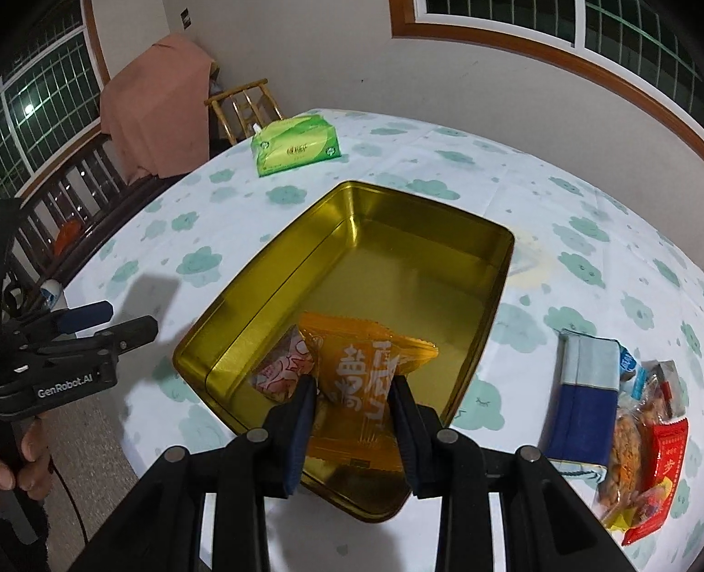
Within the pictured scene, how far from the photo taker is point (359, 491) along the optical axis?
0.462ft

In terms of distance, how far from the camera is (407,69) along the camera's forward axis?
935 mm

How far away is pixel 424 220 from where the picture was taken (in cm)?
25.4

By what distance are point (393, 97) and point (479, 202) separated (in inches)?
42.51

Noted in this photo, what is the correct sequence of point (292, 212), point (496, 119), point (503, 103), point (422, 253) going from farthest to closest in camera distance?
point (496, 119) > point (503, 103) > point (292, 212) > point (422, 253)

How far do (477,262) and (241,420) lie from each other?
0.24m

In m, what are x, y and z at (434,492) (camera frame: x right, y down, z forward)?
(0.023, 0.057, 0.060)

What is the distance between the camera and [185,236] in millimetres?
334

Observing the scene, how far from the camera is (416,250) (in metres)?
0.26

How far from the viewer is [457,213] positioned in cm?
22.7

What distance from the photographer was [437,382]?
18.4cm

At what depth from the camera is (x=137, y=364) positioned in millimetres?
213

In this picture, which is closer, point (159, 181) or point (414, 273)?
point (414, 273)

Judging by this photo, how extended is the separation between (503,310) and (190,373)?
254mm

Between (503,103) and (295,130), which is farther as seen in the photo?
(503,103)

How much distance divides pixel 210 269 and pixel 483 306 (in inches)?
10.95

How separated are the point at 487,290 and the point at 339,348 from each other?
17.5cm

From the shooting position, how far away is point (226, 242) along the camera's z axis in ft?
1.01

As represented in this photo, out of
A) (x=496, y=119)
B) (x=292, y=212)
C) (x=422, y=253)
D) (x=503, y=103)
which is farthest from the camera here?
(x=496, y=119)

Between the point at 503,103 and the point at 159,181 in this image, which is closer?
the point at 503,103

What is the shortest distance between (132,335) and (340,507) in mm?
156

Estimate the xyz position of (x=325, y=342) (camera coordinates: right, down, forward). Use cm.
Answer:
(-1.1, 2.3, 11.0)

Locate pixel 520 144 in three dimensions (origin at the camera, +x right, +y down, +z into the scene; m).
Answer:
(0.669, -0.581, 0.875)
